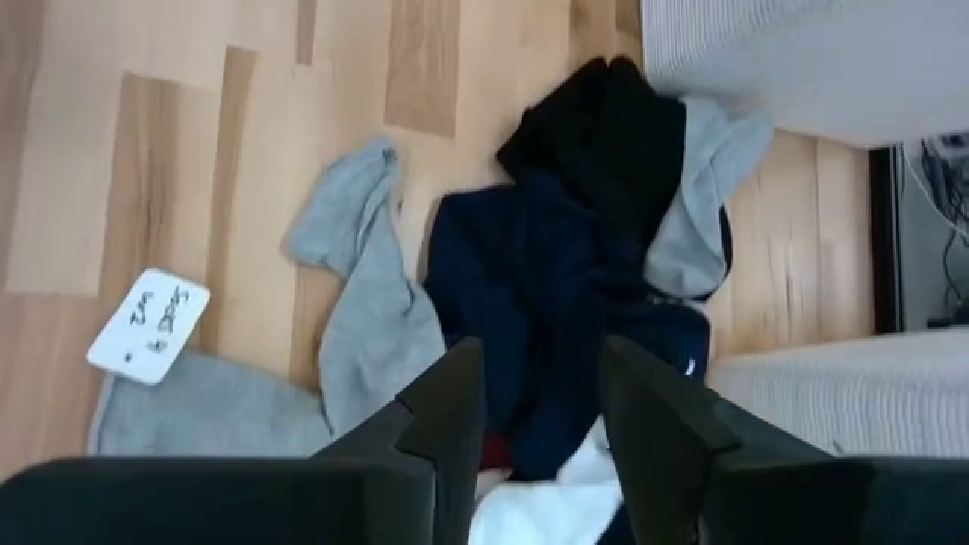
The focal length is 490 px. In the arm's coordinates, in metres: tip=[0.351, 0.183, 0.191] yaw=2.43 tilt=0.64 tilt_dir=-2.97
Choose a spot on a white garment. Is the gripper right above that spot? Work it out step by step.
White garment: at (556, 512)
Spot straight below the gripper: (374, 343)
Gap right in the picture ≈ 0.085 m
Gap up in the picture ≈ -0.085 m
Picture right, in the arm's axes = (cos(yaw), sin(yaw)) = (cos(2.43), sin(2.43)) = (-0.757, 0.653)
Picture up, in the arm's axes = (-sin(yaw), cos(yaw)) = (-0.653, -0.757)
Move = gap right × picture right + gap up × picture up = 0.085 × (-0.757, 0.653) + (-0.085) × (-0.653, -0.757) = (-0.009, 0.120) m
New position = tip + move = (0.351, 0.183) + (-0.009, 0.120) = (0.342, 0.303) m
Distance to move = √((-0.009)² + 0.120²) = 0.120 m
Lined up (within 0.02 m)? 0.120 ≥ 0.02, so no
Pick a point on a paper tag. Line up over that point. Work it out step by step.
Paper tag: at (143, 338)
Spot straight below the gripper: (374, 343)
Gap right in the picture ≈ -0.106 m
Gap up in the picture ≈ 0.002 m
Picture right, in the arm's axes = (cos(yaw), sin(yaw)) = (cos(2.43), sin(2.43)) = (-0.757, 0.653)
Picture up, in the arm's axes = (-sin(yaw), cos(yaw)) = (-0.653, -0.757)
Move = gap right × picture right + gap up × picture up = -0.106 × (-0.757, 0.653) + 0.002 × (-0.653, -0.757) = (0.079, -0.071) m
New position = tip + move = (0.351, 0.183) + (0.079, -0.071) = (0.430, 0.112) m
Distance to move = √(0.079² + (-0.071)²) = 0.106 m
Lined up before the move (within 0.02 m)? 0.106 ≥ 0.02, so no
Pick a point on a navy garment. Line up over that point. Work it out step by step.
Navy garment: at (536, 288)
Spot straight below the gripper: (374, 343)
Gap right in the picture ≈ 0.088 m
Gap up in the picture ≈ 0.032 m
Picture right, in the arm's axes = (cos(yaw), sin(yaw)) = (cos(2.43), sin(2.43)) = (-0.757, 0.653)
Picture up, in the arm's axes = (-sin(yaw), cos(yaw)) = (-0.653, -0.757)
Move = gap right × picture right + gap up × picture up = 0.088 × (-0.757, 0.653) + 0.032 × (-0.653, -0.757) = (-0.088, 0.033) m
New position = tip + move = (0.351, 0.183) + (-0.088, 0.033) = (0.263, 0.216) m
Distance to move = √((-0.088)² + 0.033²) = 0.094 m
Lined up before the move (within 0.02 m)? 0.094 ≥ 0.02, so no
